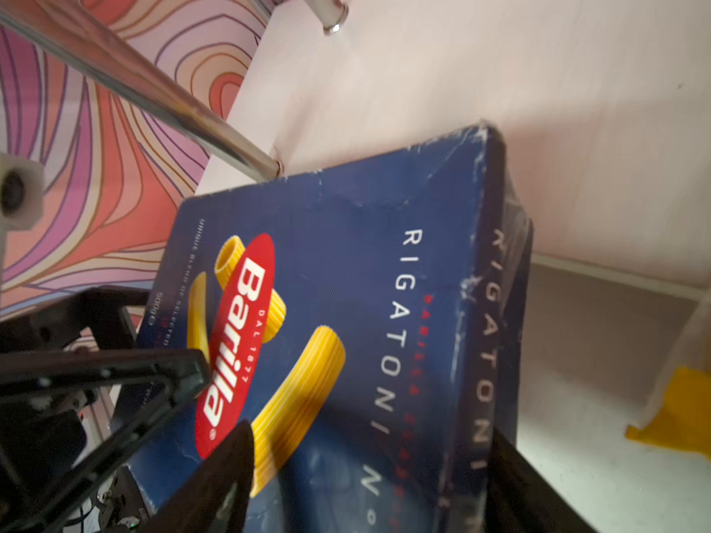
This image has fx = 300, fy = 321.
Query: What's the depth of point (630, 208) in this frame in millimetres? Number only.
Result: 123
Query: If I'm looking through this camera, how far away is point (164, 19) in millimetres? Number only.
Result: 489
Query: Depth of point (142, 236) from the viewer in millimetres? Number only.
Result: 545
